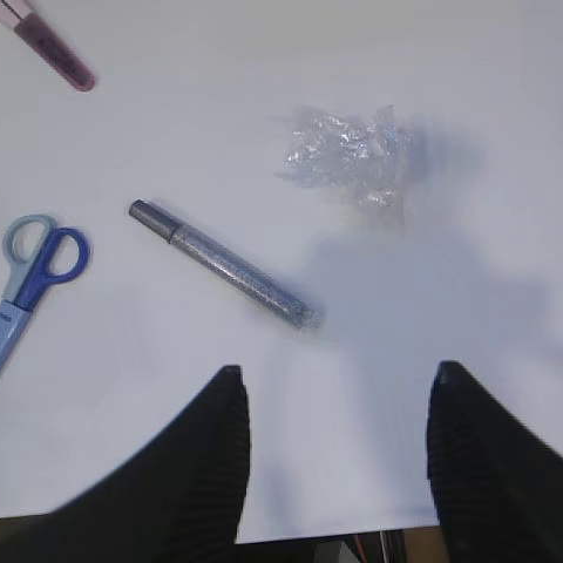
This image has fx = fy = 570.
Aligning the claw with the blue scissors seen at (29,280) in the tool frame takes 0.179 meters left and 0.082 meters down.
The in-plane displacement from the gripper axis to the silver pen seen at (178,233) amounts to 0.088 meters left and 0.053 meters down.
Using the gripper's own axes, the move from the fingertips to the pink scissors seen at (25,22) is 0.199 meters left, 0.057 meters up and 0.322 meters forward.
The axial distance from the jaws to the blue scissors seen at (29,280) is 0.217 meters.
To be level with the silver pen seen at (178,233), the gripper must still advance 0.218 meters.
